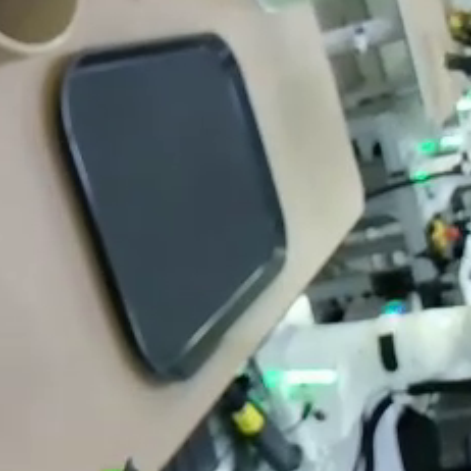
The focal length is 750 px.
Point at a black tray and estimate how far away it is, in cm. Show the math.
Location: (158, 121)
Edges: (131, 45), (222, 335)
Apparent span = sqrt((222 - 131)^2 + (335 - 45)^2) = 304 px
Real span: about 26.2 cm
Depth = focal length * real span / apparent span = 750 * 26.2 / 304 = 64.6 cm
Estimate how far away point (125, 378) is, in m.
0.52
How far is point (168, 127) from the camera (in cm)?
64.4
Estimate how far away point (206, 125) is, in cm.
71.9
